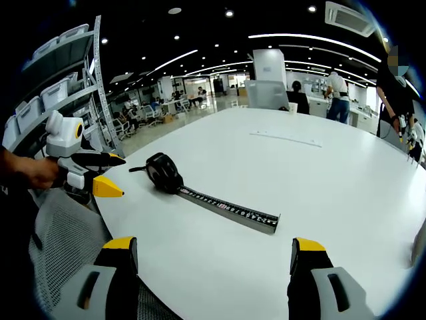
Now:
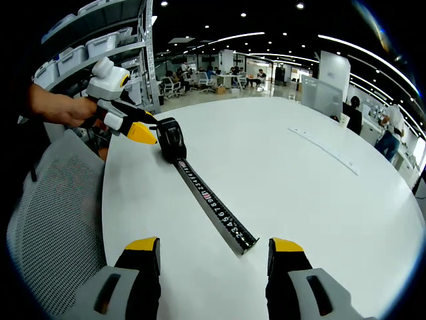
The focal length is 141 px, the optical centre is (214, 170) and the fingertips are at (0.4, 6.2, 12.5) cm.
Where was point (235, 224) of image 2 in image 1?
[257, 215]
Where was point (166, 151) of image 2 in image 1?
[165, 184]
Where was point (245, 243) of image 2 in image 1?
[272, 223]
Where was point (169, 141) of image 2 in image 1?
[167, 174]
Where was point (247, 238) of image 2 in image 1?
[272, 219]
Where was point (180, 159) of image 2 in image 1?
[179, 187]
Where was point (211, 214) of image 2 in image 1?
[234, 217]
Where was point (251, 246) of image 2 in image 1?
[277, 223]
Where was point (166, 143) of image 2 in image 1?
[164, 176]
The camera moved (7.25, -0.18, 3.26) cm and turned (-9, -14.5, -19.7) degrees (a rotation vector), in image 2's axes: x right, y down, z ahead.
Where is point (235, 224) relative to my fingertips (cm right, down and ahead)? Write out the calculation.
Match in image 1: (257, 215)
Lens distortion: small
With the camera's turn undone = (257, 215) rotated by (9, 14.5, 19.7) degrees = (280, 214)
Shift in x = 280 - 235 = 45 px
Pixels from centre = 280 - 214 = 66 px
Depth = (focal length · move right - pixels from centre · move ahead) / shift = (141 · 7.25 - 66 · 3.26) / 45 = (1022.25 - 215.16) / 45 = 807.09 / 45 = 17.9 cm
Right of the camera ≈ 2.8 cm
Down from the camera ≈ 7.3 cm
Offset = (right, down, depth) - fingertips = (2.8, 7.3, 17.9) - (0.4, 6.2, 12.5) = (2.4, 1.1, 5.4) cm
Is that point where the fingertips would close? no
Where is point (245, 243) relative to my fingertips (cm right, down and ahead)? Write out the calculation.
Match in image 1: (272, 223)
Lens distortion: significant, but it mostly cancels in the depth
With the camera's turn undone = (272, 223) rotated by (9, 14.5, 19.7) degrees = (293, 228)
Shift in x = 293 - 245 = 48 px
Pixels from centre = 293 - 214 = 79 px
Depth = (focal length · move right - pixels from centre · move ahead) / shift = (141 · 7.25 - 79 · 3.26) / 48 = (1022.25 - 257.54) / 48 = 764.71 / 48 = 15.9 cm
Right of the camera ≈ 3.9 cm
Down from the camera ≈ 9.3 cm
Offset = (right, down, depth) - fingertips = (3.9, 9.3, 15.9) - (0.4, 6.2, 12.5) = (3.5, 3.1, 3.4) cm
Is that point where the fingertips would close? no
